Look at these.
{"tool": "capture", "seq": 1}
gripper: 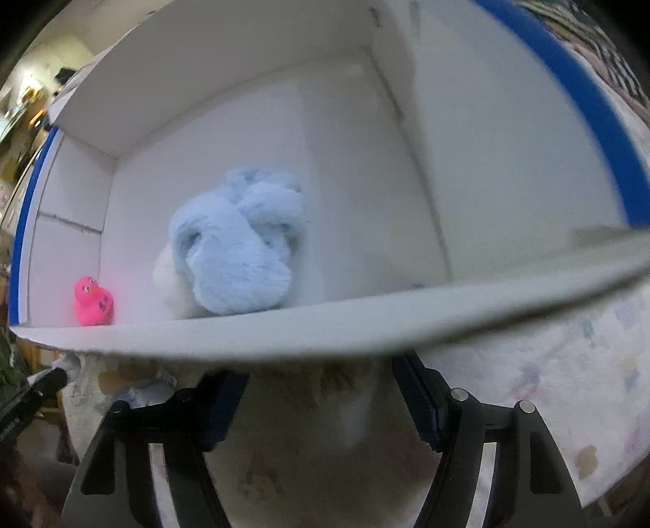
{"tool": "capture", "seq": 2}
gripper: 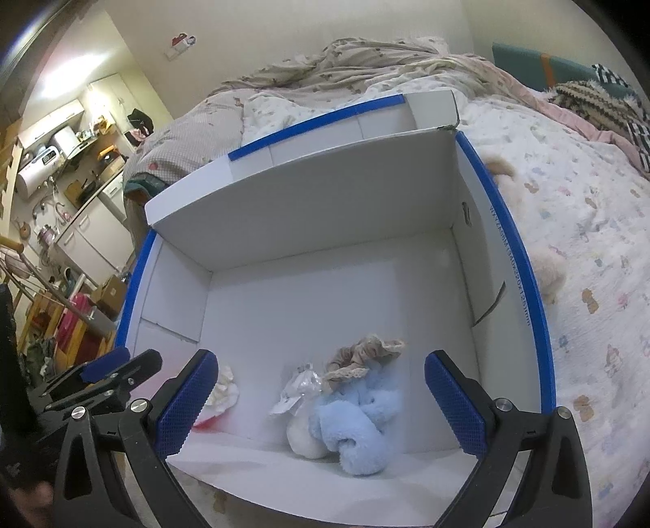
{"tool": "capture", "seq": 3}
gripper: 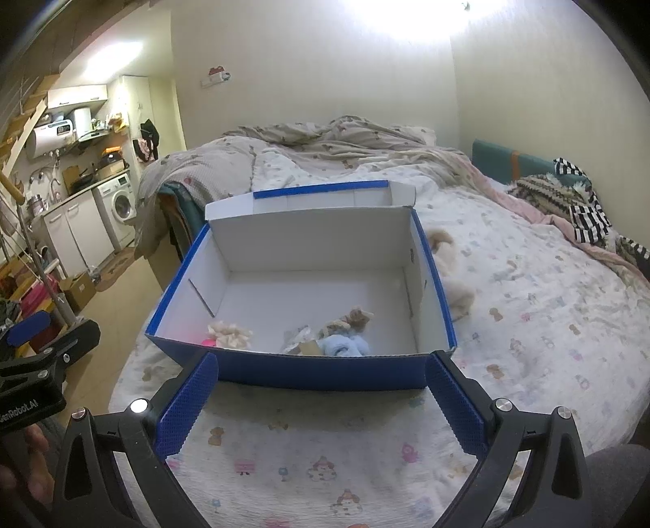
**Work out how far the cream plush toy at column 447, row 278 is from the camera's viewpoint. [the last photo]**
36.2 centimetres

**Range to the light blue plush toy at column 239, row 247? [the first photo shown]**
8.6 centimetres

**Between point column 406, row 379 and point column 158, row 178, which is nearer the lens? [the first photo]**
point column 406, row 379

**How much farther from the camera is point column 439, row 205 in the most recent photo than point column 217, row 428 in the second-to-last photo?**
58.7 centimetres

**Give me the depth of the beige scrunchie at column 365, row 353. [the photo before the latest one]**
17.7 centimetres

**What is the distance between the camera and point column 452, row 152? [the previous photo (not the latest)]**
15.6 centimetres

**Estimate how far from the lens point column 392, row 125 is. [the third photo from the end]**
14.0 centimetres

